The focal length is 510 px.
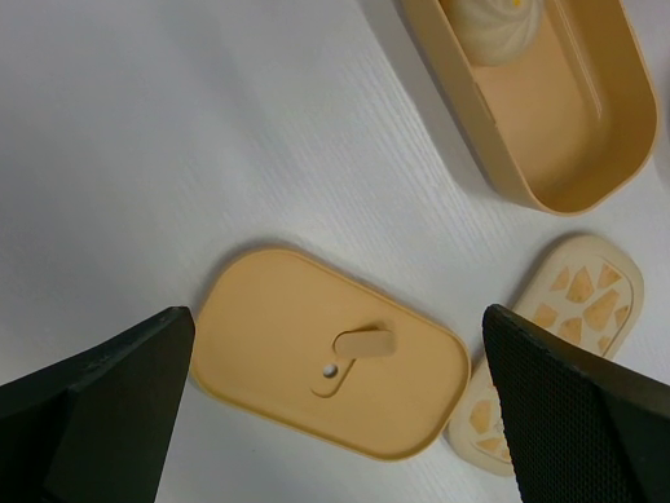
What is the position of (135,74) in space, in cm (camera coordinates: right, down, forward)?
(-10.2, -9.1, 25.6)

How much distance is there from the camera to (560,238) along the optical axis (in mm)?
356

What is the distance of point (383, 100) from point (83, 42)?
6.36 inches

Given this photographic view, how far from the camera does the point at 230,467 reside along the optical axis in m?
0.319

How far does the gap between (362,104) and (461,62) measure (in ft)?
0.192

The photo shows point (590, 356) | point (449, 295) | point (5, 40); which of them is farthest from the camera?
point (449, 295)

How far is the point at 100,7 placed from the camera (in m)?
0.246

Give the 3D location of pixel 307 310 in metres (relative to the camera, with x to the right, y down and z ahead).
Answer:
(-0.017, 0.036, 0.307)

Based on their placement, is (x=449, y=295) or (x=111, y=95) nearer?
(x=111, y=95)

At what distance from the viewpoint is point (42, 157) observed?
252mm

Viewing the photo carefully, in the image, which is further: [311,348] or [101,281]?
[311,348]

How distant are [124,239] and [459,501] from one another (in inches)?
12.05

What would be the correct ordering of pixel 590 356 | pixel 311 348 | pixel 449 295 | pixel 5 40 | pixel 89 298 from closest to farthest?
pixel 590 356 → pixel 5 40 → pixel 89 298 → pixel 311 348 → pixel 449 295

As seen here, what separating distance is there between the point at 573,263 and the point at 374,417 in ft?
0.575

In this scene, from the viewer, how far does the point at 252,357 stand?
0.304 metres

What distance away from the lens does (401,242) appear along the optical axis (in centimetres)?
32.0

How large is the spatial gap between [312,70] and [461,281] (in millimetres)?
165

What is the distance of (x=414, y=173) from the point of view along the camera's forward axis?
31.2cm

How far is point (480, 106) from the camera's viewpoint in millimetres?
279

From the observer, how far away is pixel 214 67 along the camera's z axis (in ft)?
0.874

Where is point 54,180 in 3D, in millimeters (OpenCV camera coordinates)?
(-144, -36, 256)

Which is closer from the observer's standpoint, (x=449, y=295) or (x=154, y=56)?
(x=154, y=56)

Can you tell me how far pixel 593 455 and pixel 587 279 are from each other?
1.012ft
